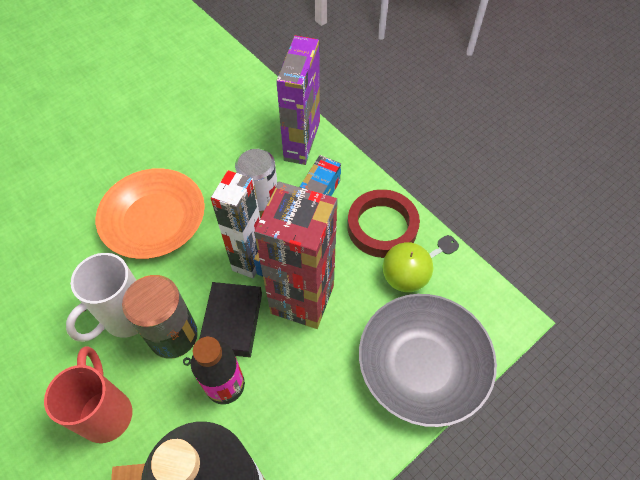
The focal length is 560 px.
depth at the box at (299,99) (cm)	77
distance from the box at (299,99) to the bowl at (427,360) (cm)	39
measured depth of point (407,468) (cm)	152
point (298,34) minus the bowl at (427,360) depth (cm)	168
